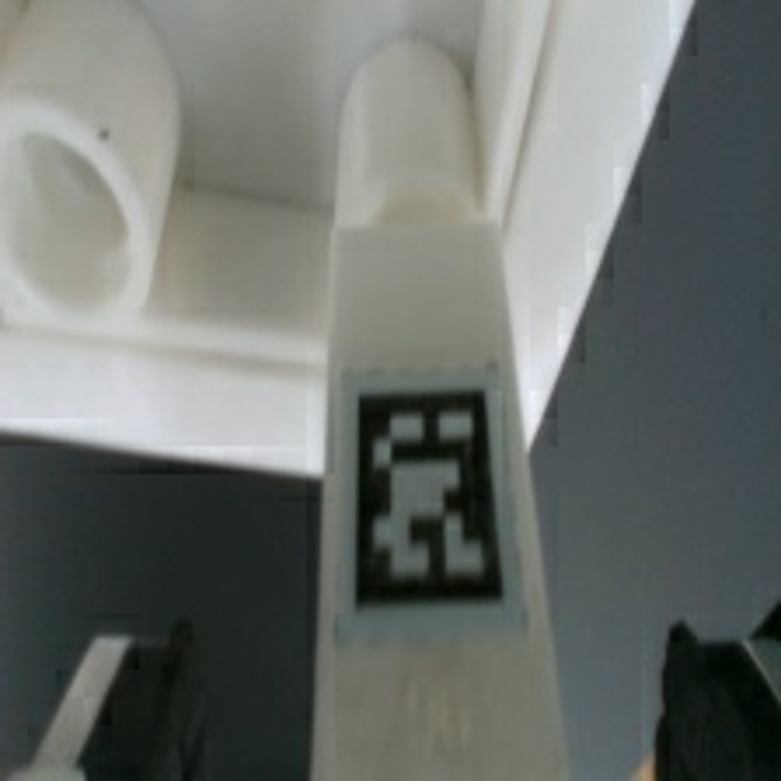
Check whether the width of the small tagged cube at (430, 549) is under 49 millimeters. Yes.
